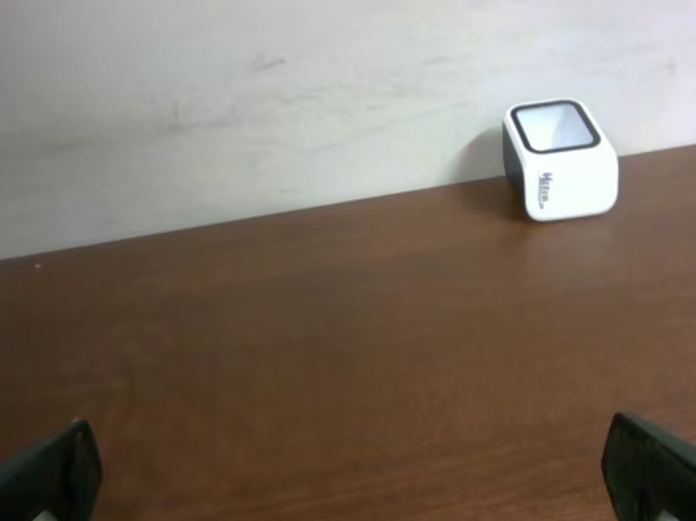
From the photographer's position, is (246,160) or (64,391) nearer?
(64,391)

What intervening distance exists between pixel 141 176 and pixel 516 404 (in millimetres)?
490

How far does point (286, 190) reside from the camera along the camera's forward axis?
62.7cm

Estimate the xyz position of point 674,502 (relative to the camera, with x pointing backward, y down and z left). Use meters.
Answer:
(-0.071, 0.034, -0.046)

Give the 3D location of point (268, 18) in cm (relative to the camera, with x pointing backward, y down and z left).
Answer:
(-53.5, -25.2, 8.2)

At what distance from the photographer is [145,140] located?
1.928 feet

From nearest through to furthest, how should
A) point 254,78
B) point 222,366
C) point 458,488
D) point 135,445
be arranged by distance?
1. point 458,488
2. point 135,445
3. point 222,366
4. point 254,78

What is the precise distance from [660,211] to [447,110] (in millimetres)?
247

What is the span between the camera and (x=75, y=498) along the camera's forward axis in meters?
0.09

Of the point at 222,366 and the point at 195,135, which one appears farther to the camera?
the point at 195,135

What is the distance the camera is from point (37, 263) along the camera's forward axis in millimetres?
613

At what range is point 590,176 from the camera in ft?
1.61

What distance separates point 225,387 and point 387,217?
0.918 feet

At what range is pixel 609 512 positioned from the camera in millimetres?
250

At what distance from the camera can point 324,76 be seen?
0.57m

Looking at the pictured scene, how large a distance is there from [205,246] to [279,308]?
0.17m

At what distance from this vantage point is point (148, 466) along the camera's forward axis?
0.32 metres
